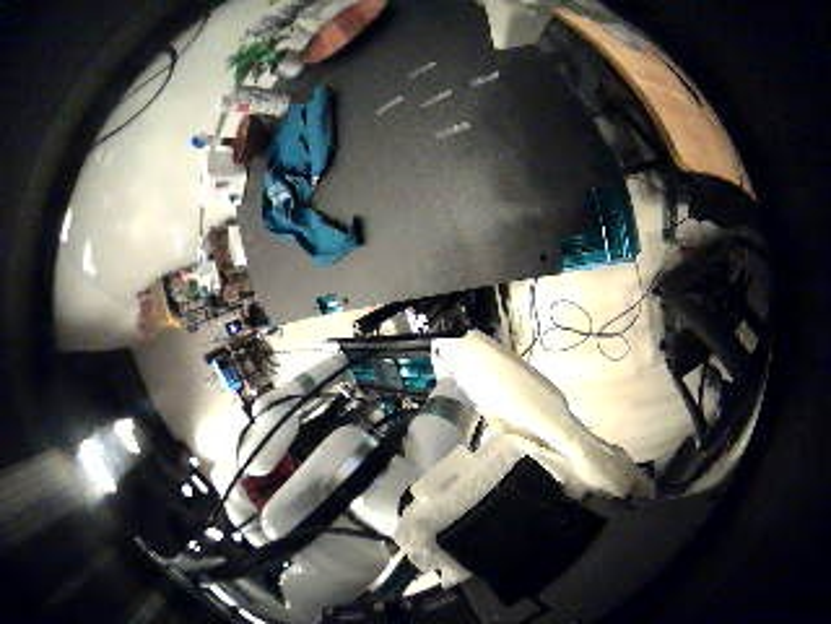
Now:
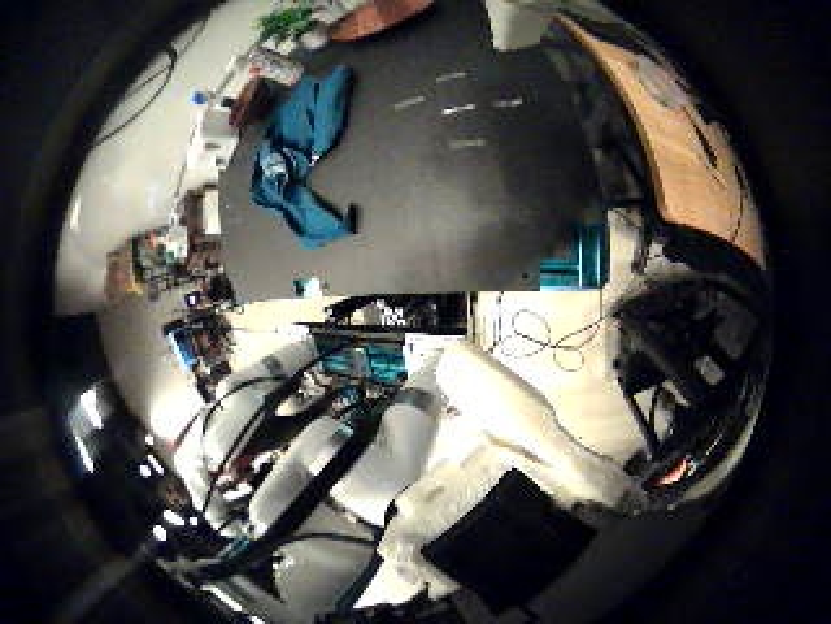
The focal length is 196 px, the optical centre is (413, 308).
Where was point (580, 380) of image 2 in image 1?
[628, 368]
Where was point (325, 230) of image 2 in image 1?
[335, 245]
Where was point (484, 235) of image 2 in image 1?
[491, 221]
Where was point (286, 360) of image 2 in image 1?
[319, 376]
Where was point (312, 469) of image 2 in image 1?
[333, 480]
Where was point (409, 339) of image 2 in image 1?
[434, 344]
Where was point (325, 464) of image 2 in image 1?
[347, 475]
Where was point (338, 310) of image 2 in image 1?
[365, 323]
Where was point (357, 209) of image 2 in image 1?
[360, 220]
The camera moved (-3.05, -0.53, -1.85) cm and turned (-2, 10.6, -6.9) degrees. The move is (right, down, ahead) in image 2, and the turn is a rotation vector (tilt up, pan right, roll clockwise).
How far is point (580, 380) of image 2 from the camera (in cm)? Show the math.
In image 1: (628, 368)
Lens distortion: too large to triangulate
Depth by eye ≈ 96.0 cm
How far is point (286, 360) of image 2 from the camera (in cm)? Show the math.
In image 1: (319, 376)
Lens distortion: too large to triangulate
Depth by eye ≈ 51.3 cm
